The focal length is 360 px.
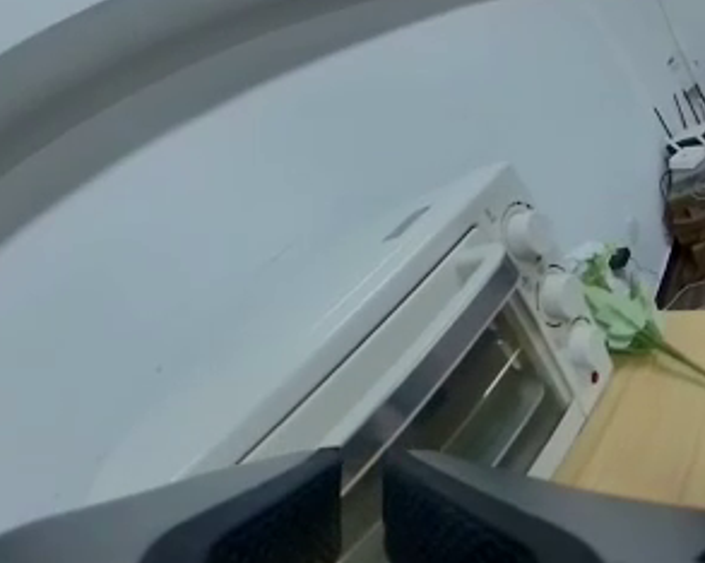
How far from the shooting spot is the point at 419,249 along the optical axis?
24.1 centimetres

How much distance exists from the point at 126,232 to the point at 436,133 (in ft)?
2.187

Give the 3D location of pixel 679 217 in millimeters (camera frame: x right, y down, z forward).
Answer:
(1430, -271, 1248)

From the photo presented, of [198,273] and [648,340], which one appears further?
[198,273]

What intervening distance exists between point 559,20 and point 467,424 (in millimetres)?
1596

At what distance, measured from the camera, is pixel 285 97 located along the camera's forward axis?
64.3 cm

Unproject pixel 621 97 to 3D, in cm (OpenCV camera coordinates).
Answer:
(118.7, -80.9, 126.7)

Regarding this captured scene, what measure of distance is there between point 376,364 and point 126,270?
47.7cm

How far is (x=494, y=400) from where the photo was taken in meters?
0.272

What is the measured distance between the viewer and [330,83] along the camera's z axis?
686mm

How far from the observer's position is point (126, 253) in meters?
0.515

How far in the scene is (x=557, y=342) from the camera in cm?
29.3

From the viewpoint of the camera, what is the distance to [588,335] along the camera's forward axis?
0.301 m

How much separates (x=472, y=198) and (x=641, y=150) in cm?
164.3

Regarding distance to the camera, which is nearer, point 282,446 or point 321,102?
point 282,446

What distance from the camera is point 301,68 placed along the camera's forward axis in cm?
66.2

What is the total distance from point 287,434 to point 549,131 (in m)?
1.156

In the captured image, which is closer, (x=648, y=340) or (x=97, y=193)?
(x=648, y=340)

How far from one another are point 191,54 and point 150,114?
0.146 metres

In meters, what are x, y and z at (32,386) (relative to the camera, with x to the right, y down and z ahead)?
(-0.482, 0.161, 0.439)

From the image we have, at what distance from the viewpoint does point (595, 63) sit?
1.195m

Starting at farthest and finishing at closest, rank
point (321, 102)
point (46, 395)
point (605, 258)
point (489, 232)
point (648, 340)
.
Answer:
1. point (321, 102)
2. point (46, 395)
3. point (605, 258)
4. point (648, 340)
5. point (489, 232)

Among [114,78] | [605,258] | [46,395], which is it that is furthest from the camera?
[114,78]
